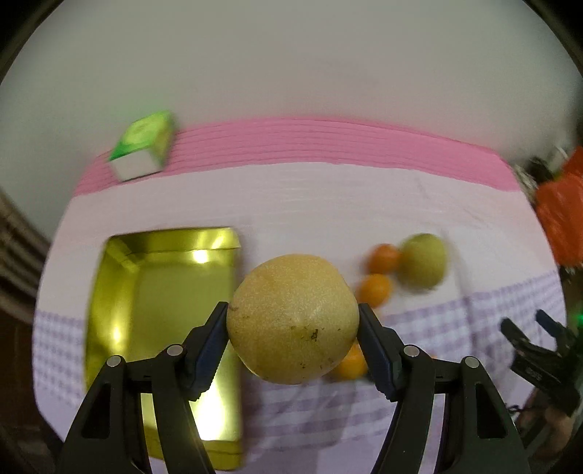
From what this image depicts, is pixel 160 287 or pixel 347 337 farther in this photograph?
pixel 160 287

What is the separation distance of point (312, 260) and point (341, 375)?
0.136 meters

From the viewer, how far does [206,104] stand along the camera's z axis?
34.5cm

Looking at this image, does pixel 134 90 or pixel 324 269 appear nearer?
pixel 324 269

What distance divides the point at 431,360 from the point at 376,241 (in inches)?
8.47

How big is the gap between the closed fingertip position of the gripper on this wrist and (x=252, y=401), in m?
0.130

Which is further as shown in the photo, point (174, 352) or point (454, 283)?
point (454, 283)

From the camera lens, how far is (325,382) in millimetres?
190

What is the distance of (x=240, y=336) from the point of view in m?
0.090

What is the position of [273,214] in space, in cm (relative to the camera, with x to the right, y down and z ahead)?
(-2.4, -4.1, 28.0)

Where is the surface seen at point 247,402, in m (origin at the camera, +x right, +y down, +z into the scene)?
(-0.044, 0.150, 0.177)

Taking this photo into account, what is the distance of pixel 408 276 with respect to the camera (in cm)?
23.8

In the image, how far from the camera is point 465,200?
0.317 m

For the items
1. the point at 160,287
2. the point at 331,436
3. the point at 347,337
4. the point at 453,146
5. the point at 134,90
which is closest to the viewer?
the point at 347,337

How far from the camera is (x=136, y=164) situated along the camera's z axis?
289 millimetres

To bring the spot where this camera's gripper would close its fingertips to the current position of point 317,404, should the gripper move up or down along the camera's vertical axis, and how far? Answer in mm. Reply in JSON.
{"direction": "down", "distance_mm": 118}

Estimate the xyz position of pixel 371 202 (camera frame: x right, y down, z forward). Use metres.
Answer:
(0.112, -0.063, 0.297)

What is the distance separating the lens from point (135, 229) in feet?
0.862

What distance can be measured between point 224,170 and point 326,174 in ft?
0.509

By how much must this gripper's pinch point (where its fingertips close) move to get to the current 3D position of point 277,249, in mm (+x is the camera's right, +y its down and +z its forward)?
(-16, -32, 126)

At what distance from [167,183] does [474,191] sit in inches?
22.40

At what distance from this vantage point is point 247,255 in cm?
25.3

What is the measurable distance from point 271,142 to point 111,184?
317mm

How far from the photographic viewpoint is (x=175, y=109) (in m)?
0.335

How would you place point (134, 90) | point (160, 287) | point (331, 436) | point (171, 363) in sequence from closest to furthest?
point (171, 363), point (331, 436), point (160, 287), point (134, 90)

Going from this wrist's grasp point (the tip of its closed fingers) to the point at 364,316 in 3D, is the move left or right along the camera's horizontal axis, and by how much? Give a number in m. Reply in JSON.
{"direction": "right", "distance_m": 0.035}
